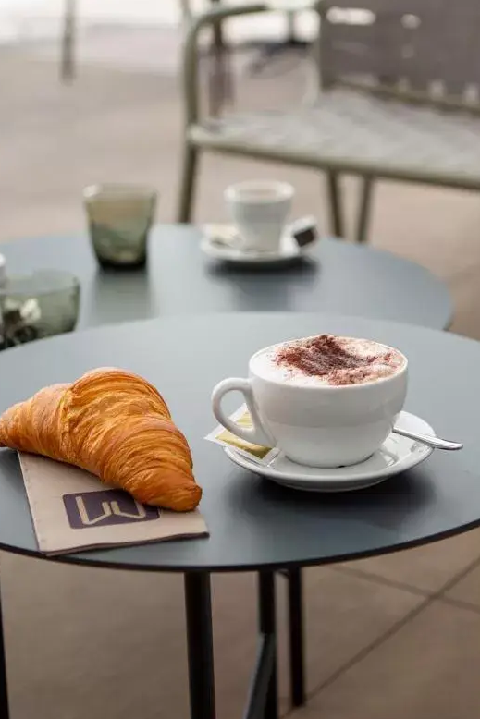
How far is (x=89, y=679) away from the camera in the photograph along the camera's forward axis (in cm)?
161

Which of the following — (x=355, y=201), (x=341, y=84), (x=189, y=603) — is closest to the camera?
(x=189, y=603)

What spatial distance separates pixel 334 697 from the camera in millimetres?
1563

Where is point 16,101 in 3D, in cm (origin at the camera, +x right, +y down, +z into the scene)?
(-73, -84, 487)

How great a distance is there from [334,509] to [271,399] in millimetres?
86

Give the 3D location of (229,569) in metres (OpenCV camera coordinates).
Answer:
(-0.01, 0.13, 0.91)

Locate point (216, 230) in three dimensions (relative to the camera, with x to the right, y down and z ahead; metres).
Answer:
(-0.03, -0.16, 1.80)

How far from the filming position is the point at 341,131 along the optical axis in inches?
96.7

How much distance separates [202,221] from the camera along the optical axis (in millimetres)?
3445

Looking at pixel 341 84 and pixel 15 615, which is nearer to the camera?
pixel 15 615

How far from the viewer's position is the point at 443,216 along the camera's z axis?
11.1 feet

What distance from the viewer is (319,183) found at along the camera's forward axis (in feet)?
12.4

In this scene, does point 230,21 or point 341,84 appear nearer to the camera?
point 341,84

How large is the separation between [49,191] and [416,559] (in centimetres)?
210

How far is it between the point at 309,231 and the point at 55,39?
463 cm

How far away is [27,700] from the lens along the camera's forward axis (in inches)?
62.1

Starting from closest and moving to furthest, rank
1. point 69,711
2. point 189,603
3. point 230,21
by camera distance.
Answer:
point 189,603, point 69,711, point 230,21

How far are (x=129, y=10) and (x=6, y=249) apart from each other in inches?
216

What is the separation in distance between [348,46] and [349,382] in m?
1.85

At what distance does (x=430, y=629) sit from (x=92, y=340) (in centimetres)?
58

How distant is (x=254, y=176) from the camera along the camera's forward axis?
3833mm

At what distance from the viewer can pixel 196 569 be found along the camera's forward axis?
2.99ft
